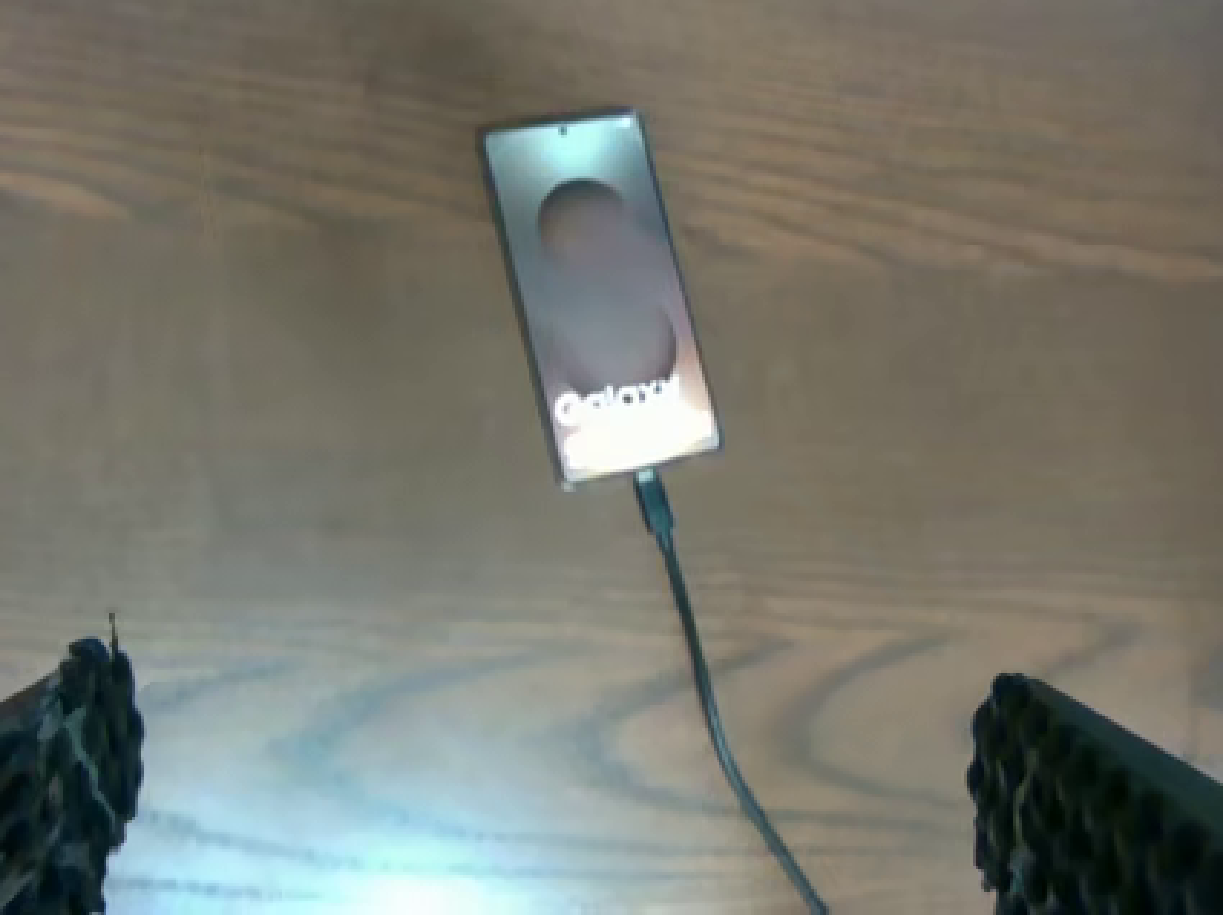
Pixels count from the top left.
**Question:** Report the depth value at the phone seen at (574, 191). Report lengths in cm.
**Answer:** 42.4

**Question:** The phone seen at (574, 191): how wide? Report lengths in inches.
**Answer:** 3.0

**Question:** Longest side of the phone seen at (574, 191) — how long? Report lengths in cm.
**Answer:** 16.3

